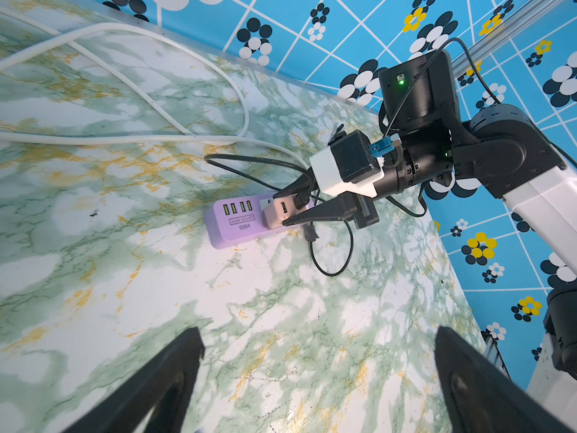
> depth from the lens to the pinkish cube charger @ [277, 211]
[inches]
11.1
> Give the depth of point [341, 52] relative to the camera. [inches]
20.9
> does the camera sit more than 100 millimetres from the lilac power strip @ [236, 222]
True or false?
true
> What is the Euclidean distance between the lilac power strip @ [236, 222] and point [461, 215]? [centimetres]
73.4
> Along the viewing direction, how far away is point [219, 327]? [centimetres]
28.4
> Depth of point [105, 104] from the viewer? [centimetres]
29.4
